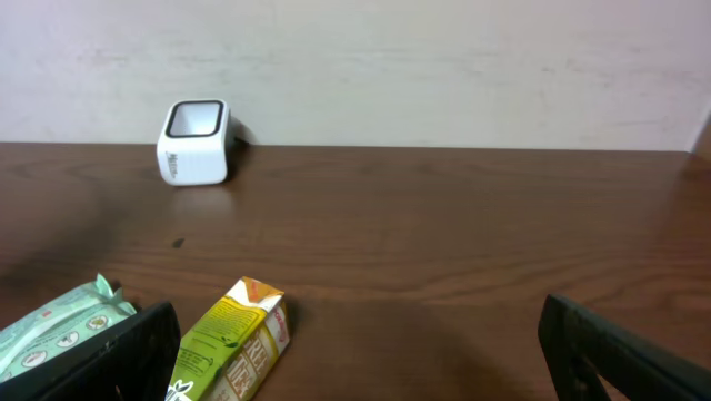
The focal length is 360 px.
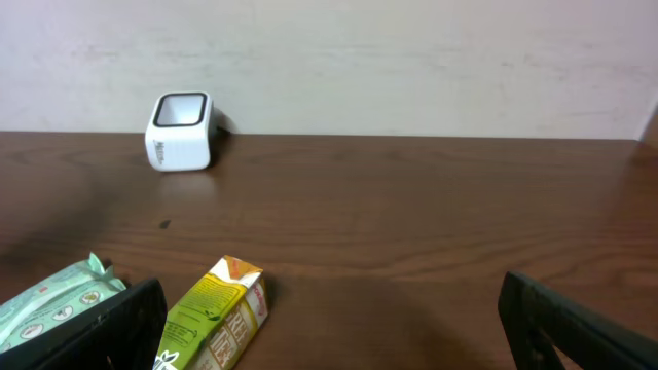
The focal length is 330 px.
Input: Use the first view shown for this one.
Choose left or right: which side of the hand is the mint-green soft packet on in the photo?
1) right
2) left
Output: 2)
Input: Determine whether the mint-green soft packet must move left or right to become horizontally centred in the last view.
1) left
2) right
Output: 2)
